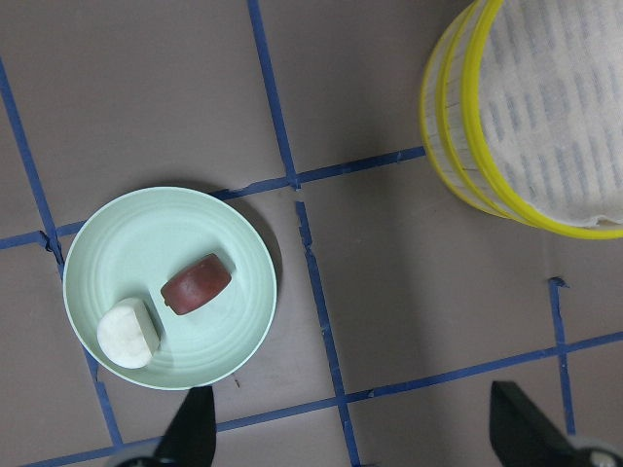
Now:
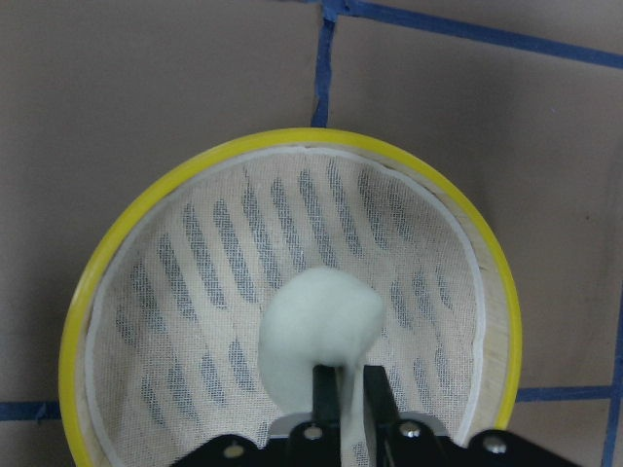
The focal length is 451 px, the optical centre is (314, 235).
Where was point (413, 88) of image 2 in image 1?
out of view
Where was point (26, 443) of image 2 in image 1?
[393, 175]
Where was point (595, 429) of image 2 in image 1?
out of view
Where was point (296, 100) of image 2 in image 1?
out of view
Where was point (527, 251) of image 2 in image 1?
out of view
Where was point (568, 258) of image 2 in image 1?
out of view
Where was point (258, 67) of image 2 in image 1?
out of view
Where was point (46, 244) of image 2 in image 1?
[379, 63]
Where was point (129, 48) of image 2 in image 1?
out of view
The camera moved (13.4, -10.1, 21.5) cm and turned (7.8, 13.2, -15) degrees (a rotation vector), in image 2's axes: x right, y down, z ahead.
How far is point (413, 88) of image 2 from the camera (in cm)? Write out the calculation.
Same point in image 1: out of view, so can't triangulate
Estimated depth ≈ 27.8 cm
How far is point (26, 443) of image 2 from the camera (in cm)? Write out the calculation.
Same point in image 1: (393, 175)
Lens distortion: small
Corrected for the turn = (393, 175) rotated by (-7.8, -13.2, 15) degrees = (294, 245)
Parallax in x = 294 − 26 = 268 px
Pixels from centre = 294 − 314 = -20 px
Depth = (focal length × move right − pixels from centre × move ahead) ÷ parallax = (451 × 13.4 − (-20) × 21.5) ÷ 268 = (6043.4 − (-430)) ÷ 268 = 6473.4 ÷ 268 = 24.2 cm
